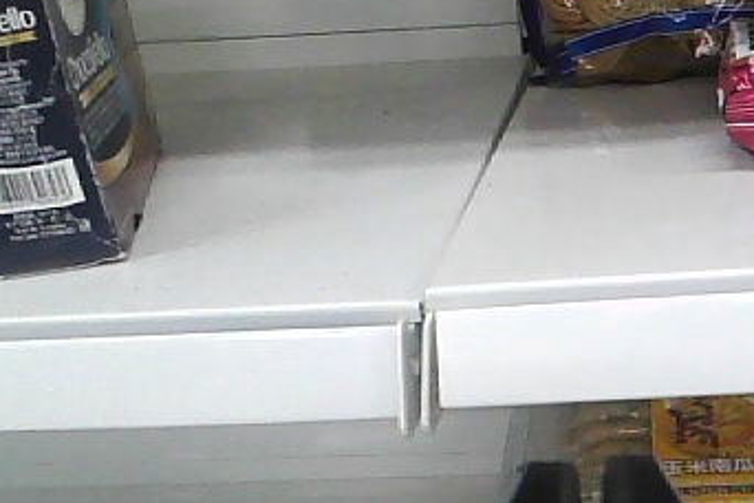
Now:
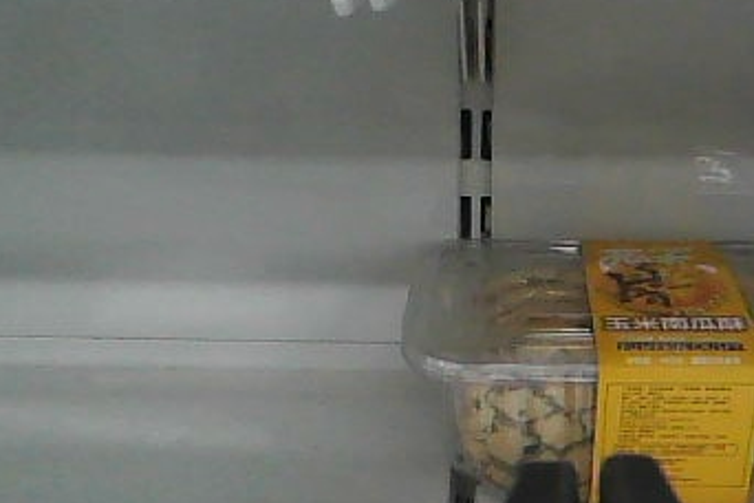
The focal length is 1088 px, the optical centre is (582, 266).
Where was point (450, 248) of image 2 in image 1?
hidden
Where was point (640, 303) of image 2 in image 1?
[693, 443]
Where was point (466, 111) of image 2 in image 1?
hidden
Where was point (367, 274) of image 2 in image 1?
hidden
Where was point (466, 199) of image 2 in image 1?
hidden
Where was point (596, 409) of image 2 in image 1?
out of view
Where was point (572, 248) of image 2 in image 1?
hidden
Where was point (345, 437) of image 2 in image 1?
out of view
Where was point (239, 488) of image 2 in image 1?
out of view
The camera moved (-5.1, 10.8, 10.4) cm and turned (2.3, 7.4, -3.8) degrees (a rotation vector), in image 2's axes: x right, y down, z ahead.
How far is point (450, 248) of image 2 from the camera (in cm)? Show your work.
Match in image 1: hidden, so can't triangulate
Depth: about 59.3 cm
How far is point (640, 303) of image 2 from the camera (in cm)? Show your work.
Match in image 1: (693, 443)
Lens distortion: small
Corrected for the turn = (693, 443) rotated by (-2.3, -7.4, 3.8) degrees = (539, 490)
Shift in y = 490 - 303 = 187 px
Pixels from centre = 490 - 266 = 224 px
Depth = (focal length * move down - pixels from centre * move ahead) / shift = (1088 * 10.8 - 224 * 10.4) / 187 = (11750.4 - 2329.6) / 187 = 9420.8 / 187 = 50.4 cm
